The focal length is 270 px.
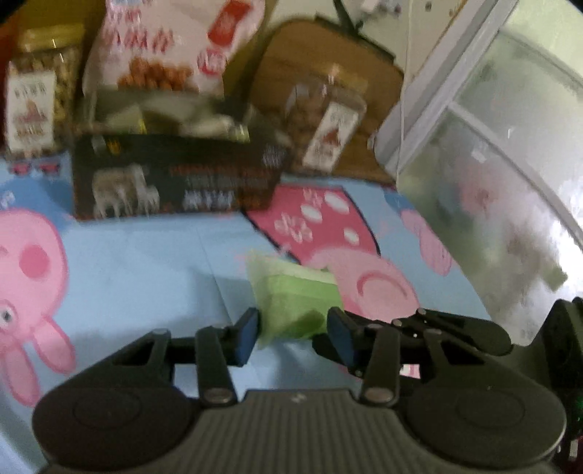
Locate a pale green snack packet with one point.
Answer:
[295,303]

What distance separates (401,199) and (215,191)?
1.385 feet

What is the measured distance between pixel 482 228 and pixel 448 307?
10.92 inches

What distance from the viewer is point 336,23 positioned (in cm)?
35.0

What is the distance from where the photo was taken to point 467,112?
0.467 meters

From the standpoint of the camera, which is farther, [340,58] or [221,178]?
[340,58]

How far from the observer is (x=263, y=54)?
35.2cm

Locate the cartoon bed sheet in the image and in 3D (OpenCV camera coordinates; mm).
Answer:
(146,263), at (-116, 10, 183)

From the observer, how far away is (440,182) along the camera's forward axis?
0.559m

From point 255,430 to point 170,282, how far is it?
0.160 meters

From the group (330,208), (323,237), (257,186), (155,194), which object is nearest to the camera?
(155,194)

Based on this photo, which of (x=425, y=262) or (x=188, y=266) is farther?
(x=425, y=262)

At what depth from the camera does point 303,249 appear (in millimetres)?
274

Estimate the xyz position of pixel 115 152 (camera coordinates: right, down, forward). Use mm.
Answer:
(-132, -70, 153)

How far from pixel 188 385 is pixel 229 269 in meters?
0.102

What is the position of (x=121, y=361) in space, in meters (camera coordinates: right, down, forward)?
(-0.057, 0.036, 0.068)

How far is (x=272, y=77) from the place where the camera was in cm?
38.5

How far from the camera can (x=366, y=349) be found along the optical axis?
93 millimetres

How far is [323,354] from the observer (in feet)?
0.620
